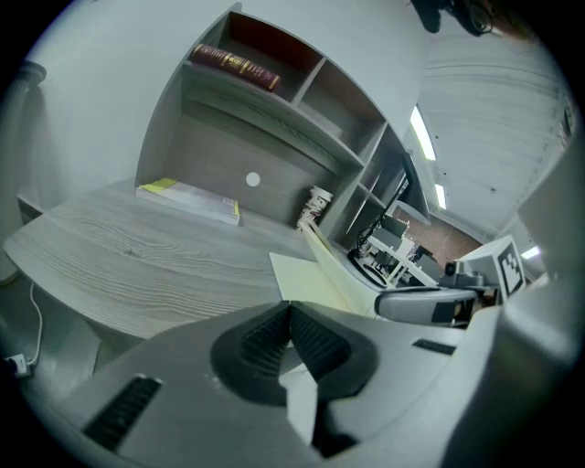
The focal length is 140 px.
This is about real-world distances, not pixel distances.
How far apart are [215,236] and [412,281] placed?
377.9cm

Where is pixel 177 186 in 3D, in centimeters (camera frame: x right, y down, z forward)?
(-33.7, -14.3, 33.3)

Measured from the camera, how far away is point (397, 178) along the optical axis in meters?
0.537

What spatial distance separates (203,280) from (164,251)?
0.074 meters

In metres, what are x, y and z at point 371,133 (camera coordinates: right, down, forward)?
(0.309, -0.382, 0.415)

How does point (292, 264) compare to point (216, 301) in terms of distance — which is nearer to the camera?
point (216, 301)

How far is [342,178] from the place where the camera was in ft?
1.671

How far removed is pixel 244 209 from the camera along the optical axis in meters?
0.481

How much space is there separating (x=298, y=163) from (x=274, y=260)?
386 mm

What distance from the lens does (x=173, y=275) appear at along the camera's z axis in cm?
13.4

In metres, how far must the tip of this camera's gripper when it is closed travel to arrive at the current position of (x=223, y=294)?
0.102

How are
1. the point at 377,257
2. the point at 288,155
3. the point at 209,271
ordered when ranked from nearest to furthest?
the point at 209,271 < the point at 288,155 < the point at 377,257

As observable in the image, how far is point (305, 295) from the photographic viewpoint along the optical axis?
0.220 meters

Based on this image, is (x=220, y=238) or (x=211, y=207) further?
(x=211, y=207)

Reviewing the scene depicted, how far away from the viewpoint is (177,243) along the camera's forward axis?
18.0 centimetres

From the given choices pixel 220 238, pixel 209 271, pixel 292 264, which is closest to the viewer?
pixel 209 271

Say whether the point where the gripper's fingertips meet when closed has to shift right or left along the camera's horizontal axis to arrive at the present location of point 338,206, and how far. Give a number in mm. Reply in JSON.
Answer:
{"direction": "right", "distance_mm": 170}

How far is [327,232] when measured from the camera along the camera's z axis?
1.679 ft

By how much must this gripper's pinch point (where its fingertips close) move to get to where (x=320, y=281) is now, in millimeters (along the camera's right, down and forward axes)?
(54, 49, 169)

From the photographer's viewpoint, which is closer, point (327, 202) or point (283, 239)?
point (283, 239)

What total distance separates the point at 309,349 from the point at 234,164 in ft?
1.649

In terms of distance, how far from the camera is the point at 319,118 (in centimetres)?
41.6

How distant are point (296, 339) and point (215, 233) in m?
0.243

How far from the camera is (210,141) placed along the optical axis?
35.2cm

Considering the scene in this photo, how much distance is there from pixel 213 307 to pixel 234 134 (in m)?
0.474

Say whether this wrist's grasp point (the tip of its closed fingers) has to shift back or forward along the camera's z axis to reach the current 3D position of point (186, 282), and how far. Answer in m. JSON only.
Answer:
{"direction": "forward", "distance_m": 0.028}

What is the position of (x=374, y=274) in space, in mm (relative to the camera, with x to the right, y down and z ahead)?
(352, 173, 518)
